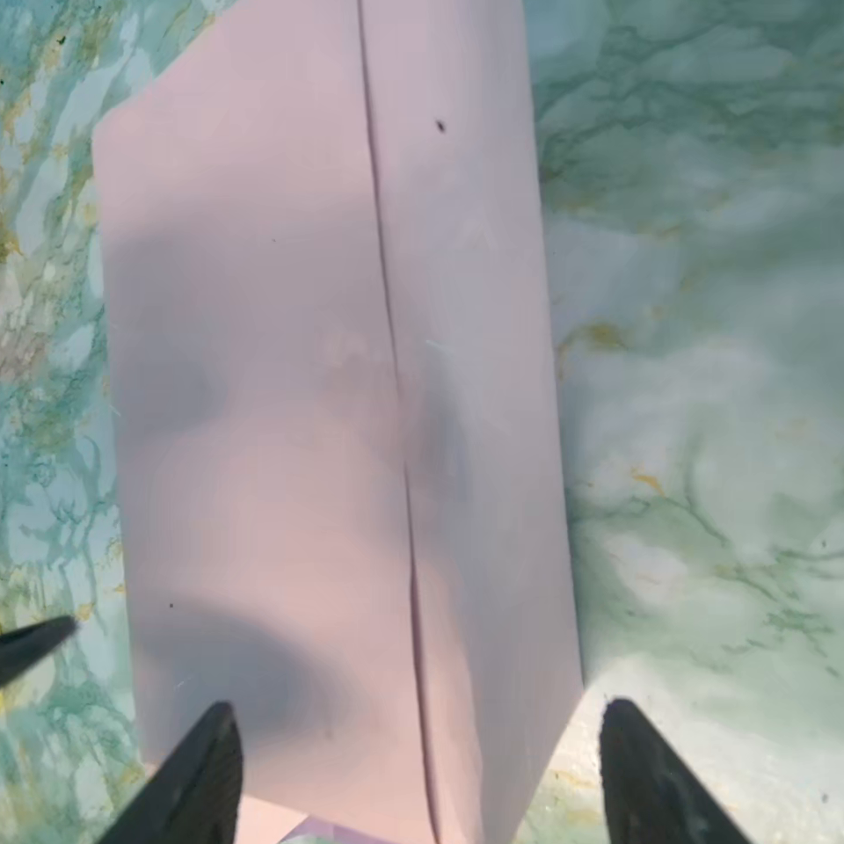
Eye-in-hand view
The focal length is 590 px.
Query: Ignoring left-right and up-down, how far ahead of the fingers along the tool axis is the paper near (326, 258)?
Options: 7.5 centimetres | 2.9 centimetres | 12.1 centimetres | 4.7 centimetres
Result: 7.5 centimetres
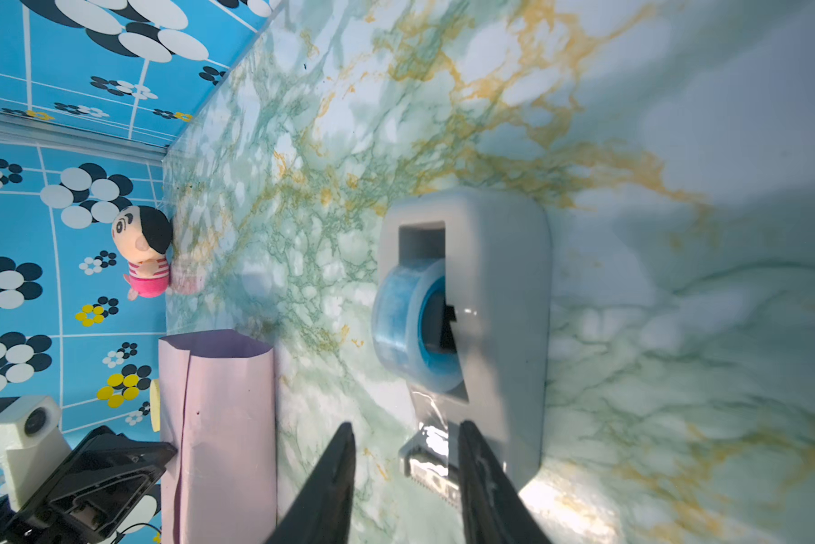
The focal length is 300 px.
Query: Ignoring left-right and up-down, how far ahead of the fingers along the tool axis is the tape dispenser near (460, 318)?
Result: 2.1 centimetres
